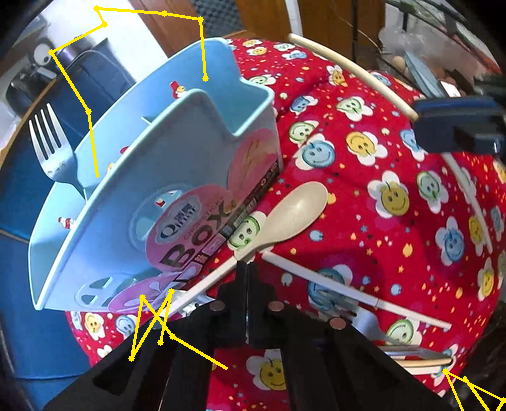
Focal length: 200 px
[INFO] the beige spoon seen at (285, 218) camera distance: 13.5 cm
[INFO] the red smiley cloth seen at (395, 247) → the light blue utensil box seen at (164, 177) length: 15.1 cm
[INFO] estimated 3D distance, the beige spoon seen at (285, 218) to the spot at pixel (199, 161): 7.5 cm
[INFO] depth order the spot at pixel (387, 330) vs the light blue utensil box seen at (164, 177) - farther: the spot at pixel (387, 330)
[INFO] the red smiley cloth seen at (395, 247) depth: 11.2 cm
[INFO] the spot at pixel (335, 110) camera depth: 15.9 cm
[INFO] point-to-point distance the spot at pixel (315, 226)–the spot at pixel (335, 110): 12.2 cm
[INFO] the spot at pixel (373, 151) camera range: 13.6 cm
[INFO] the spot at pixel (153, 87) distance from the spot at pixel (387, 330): 22.7 cm
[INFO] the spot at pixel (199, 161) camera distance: 8.3 cm
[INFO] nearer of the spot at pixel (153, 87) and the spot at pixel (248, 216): the spot at pixel (153, 87)
